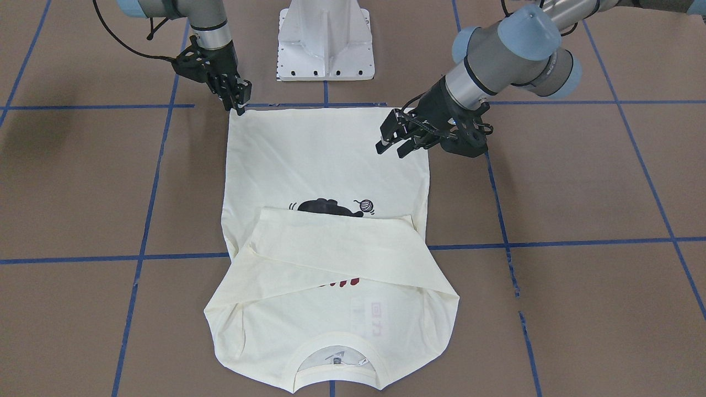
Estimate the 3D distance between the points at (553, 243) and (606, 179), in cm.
23.9
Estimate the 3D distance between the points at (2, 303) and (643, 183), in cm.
145.0
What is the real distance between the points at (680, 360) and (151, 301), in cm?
108.5
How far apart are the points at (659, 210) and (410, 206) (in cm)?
60.8
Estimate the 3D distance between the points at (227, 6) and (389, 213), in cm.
79.6
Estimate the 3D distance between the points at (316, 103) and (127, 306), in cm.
63.6
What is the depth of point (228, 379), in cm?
72.2
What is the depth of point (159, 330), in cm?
75.2
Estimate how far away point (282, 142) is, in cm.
94.1
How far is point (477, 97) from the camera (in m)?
0.571
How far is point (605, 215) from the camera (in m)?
0.908
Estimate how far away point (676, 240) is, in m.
0.884
